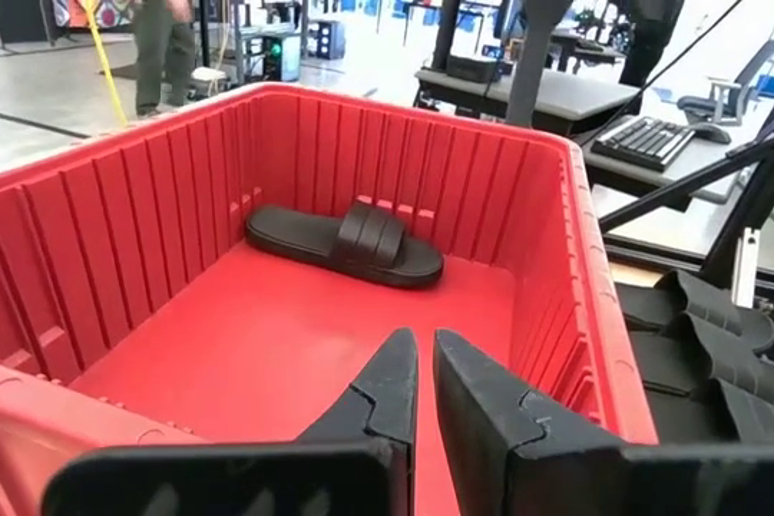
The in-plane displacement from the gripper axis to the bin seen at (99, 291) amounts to 0.27 metres left and 0.11 metres down.
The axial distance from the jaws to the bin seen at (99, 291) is 0.29 metres.
